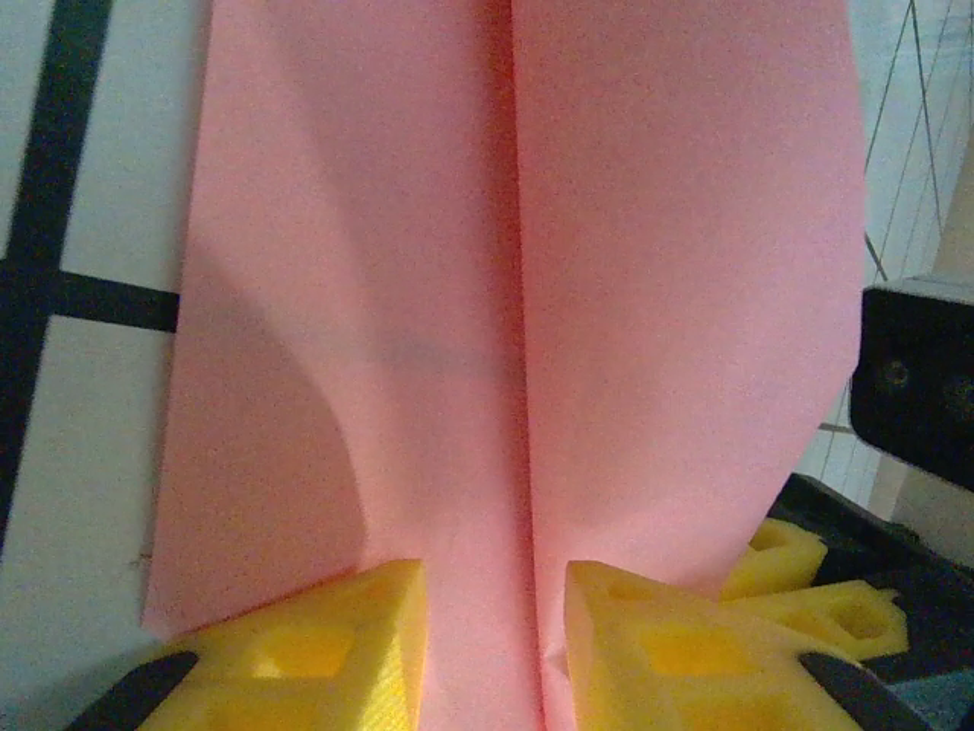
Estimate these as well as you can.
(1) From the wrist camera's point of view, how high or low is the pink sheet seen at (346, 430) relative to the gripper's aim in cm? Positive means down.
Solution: -2.9
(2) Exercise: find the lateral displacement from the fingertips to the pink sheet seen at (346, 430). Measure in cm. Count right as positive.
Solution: -2.0
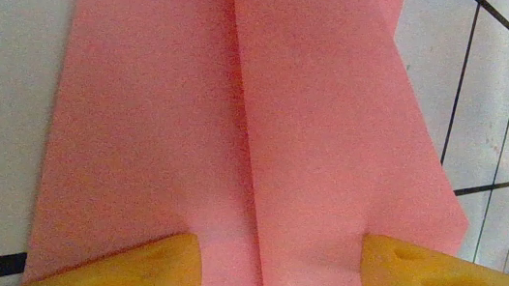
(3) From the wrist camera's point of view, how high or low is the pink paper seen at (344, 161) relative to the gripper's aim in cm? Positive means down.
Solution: -1.2
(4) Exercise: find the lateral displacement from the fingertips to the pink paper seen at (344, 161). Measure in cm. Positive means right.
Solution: +1.9
